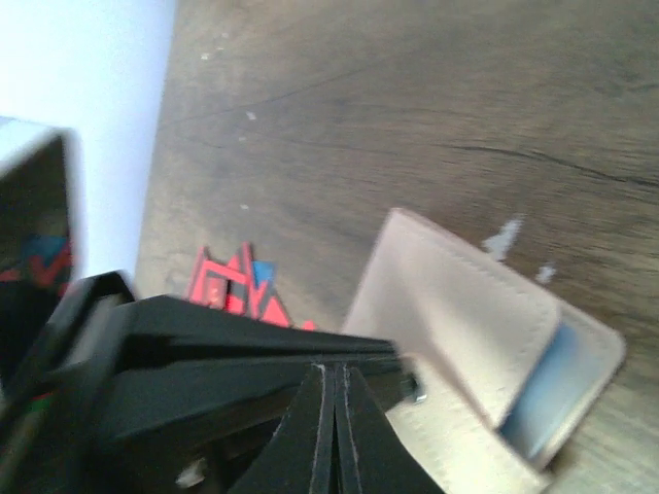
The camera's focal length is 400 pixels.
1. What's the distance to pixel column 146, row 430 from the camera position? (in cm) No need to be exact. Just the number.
9
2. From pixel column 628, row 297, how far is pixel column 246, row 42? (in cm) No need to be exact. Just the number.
33
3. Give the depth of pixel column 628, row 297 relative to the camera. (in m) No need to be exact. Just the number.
0.10
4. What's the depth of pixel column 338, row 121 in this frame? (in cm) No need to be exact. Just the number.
21
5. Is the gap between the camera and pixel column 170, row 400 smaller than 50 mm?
No.
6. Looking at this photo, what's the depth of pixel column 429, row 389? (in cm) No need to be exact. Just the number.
12
